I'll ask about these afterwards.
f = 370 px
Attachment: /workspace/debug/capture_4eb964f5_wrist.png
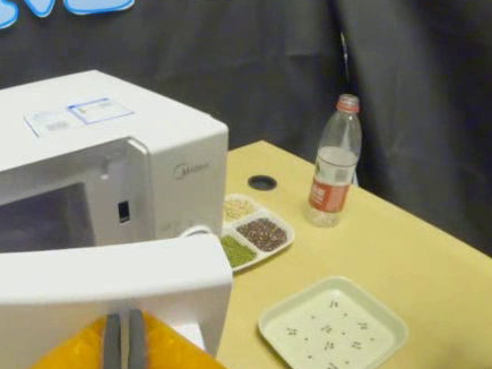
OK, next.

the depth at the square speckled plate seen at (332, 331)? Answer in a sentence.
The depth is 41.3 centimeters.
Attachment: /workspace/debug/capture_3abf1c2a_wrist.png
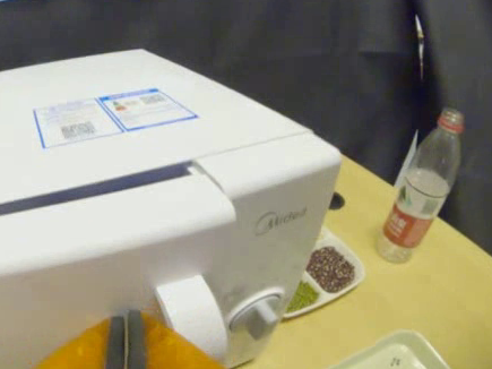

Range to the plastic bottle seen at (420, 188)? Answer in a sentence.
That's 39.9 centimeters.
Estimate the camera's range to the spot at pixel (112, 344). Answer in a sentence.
Its depth is about 11.3 centimeters.
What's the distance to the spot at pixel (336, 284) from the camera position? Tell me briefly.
41.8 centimeters, roughly.
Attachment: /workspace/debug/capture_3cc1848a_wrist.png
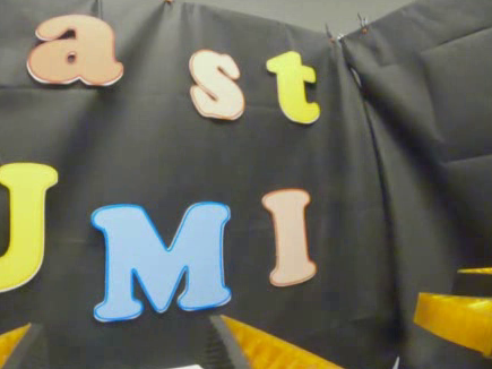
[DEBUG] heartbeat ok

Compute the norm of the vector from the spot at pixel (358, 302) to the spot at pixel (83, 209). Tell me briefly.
approx 88.6 centimeters
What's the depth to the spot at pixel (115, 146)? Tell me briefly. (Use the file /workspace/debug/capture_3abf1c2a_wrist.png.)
Maybe 16.0 centimeters.
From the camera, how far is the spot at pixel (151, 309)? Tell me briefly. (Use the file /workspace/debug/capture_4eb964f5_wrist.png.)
About 13.2 centimeters.
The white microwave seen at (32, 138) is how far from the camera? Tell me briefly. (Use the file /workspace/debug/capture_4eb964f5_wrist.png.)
23.6 centimeters, roughly.
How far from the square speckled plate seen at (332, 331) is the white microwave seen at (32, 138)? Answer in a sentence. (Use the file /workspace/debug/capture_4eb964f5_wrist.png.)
I get 41.2 centimeters.
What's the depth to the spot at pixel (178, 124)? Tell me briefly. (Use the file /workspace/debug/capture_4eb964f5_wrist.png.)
27.8 centimeters or so.
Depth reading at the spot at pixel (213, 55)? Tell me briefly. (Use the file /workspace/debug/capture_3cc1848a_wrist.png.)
Approximately 107.9 centimeters.
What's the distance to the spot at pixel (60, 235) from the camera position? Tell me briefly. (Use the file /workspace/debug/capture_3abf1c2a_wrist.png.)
Looks like 11.1 centimeters.
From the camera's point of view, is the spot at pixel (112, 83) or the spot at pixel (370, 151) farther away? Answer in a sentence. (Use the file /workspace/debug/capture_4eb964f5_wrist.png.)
The spot at pixel (370, 151) is further.
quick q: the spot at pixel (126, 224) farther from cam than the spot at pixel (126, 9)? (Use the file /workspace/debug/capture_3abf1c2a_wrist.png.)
no
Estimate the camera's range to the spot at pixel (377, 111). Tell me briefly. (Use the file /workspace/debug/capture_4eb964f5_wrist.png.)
Roughly 87.9 centimeters.
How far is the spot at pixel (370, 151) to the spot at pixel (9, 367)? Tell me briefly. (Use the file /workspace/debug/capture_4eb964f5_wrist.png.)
About 95.4 centimeters, straight-line.
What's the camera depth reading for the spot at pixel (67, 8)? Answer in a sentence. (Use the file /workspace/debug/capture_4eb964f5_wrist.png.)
I'd estimate 51.6 centimeters.
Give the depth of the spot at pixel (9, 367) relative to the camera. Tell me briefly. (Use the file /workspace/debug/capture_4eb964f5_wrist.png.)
Somewhere near 12.0 centimeters.
